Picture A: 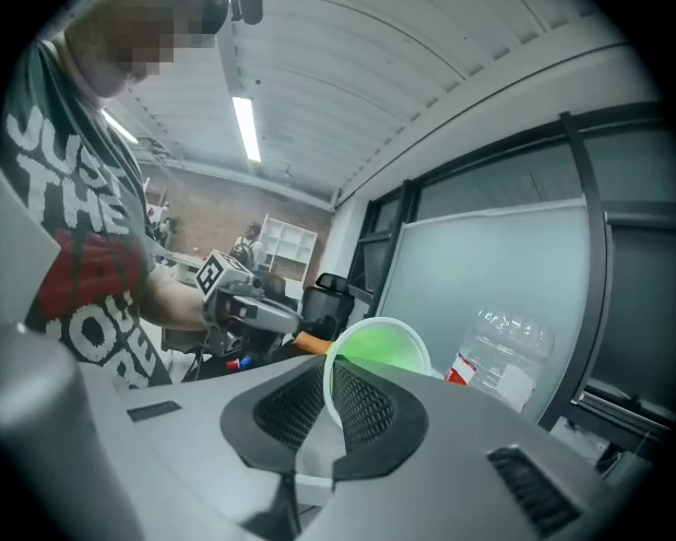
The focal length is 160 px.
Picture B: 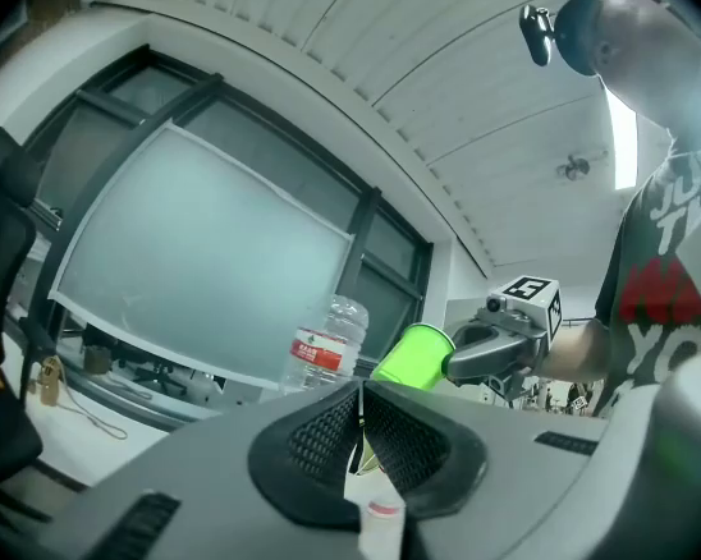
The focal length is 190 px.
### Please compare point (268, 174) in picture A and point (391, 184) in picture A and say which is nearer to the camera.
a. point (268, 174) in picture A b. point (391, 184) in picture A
b

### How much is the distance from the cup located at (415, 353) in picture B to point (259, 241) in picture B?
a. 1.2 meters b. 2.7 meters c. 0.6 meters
a

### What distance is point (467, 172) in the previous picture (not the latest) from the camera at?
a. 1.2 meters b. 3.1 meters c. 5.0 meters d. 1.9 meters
a

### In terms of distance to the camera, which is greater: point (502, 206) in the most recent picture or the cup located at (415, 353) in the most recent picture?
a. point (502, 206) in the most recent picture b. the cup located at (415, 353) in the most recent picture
a

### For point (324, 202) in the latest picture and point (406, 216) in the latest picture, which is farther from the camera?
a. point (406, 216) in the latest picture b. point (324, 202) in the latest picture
a

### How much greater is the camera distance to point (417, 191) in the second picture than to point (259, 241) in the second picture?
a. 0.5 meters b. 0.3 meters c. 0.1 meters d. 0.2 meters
a

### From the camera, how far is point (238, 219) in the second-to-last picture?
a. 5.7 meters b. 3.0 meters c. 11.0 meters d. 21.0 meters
b

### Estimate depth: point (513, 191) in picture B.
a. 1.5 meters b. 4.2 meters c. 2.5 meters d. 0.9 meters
a

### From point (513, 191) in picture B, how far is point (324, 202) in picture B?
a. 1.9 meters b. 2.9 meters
a

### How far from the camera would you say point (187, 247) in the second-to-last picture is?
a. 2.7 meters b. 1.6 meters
a

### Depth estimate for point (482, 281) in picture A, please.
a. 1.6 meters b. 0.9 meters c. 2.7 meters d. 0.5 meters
b

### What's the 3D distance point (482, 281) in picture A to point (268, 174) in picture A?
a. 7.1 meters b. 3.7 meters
b

